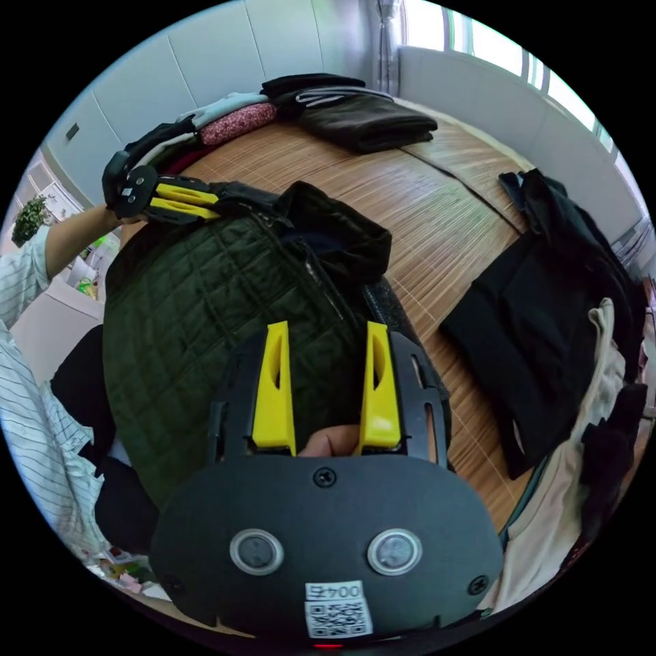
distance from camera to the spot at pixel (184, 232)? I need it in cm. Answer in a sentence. That's 24.6cm.
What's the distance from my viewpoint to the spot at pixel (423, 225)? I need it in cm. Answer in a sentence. Its depth is about 27.4cm.
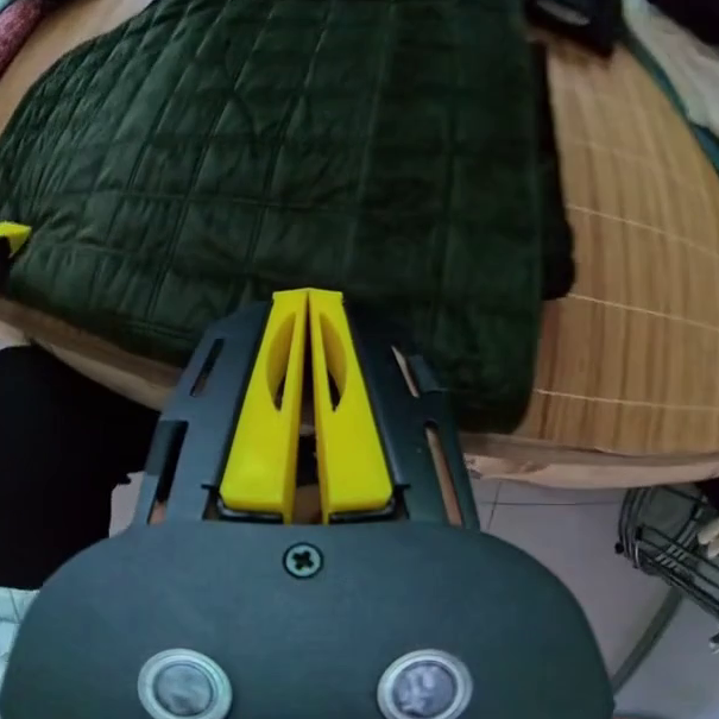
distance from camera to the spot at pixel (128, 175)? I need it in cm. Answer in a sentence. That's 22.2cm.
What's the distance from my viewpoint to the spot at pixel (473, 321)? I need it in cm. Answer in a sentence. Its depth is about 20.2cm.
